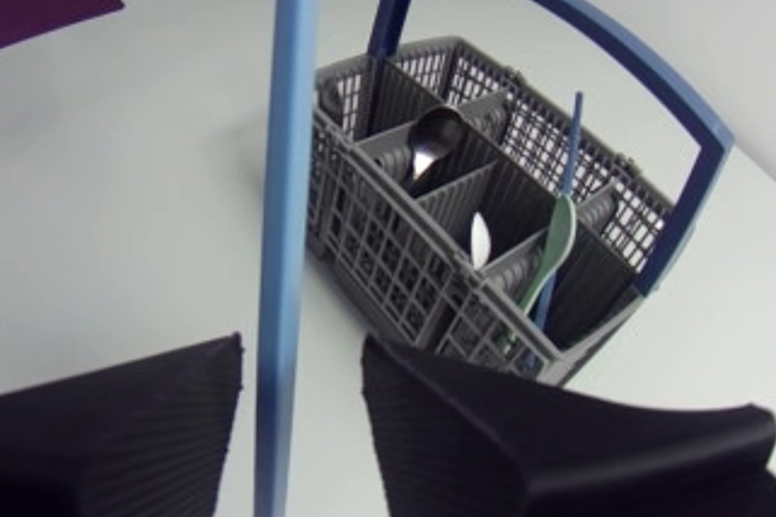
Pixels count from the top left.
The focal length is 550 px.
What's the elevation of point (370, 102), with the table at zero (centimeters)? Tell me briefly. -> Relative to the table, the height of point (370, 102) is 8.6 centimetres.
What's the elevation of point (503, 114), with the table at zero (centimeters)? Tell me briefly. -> Point (503, 114) is 9.3 centimetres above the table.
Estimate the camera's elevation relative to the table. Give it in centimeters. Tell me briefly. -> The camera is 30.3 centimetres above the table.
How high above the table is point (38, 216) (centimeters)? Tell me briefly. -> Point (38, 216) is 0.0 centimetres above the table.
